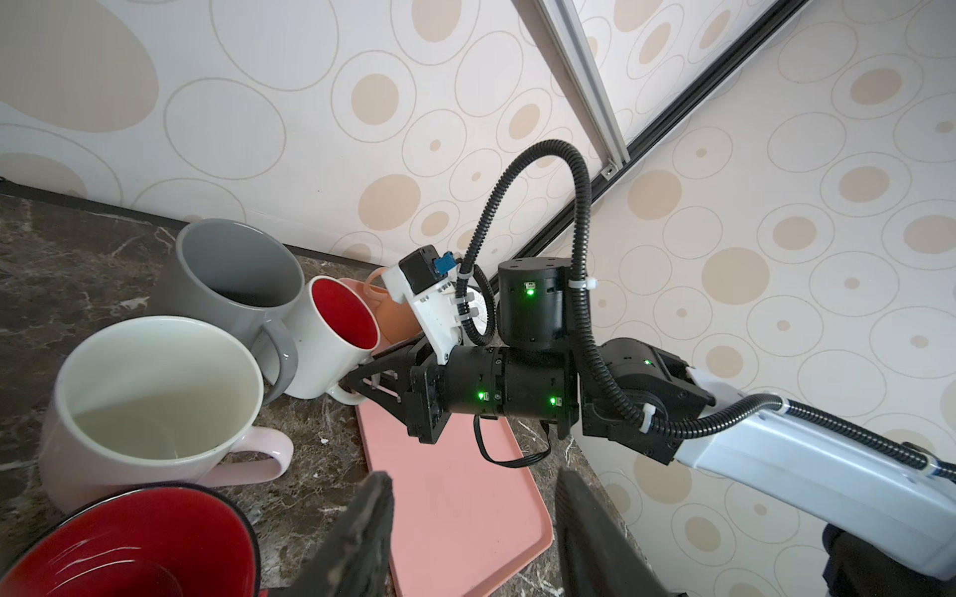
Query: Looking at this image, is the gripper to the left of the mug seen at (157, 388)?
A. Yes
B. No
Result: B.
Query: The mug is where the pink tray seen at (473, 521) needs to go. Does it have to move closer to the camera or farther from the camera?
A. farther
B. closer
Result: B.
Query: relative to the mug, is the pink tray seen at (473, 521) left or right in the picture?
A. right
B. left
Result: A.
